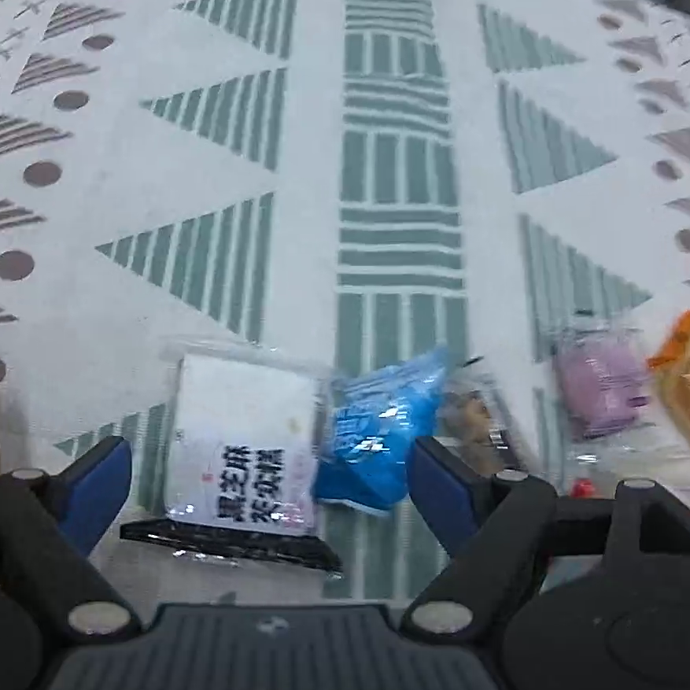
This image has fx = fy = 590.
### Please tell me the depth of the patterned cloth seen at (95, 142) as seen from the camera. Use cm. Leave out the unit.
26.0

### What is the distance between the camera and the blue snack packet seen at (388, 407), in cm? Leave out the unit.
19.2

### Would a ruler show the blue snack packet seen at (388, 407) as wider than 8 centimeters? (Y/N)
N

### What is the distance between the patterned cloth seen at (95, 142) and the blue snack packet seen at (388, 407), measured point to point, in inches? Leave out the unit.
7.0

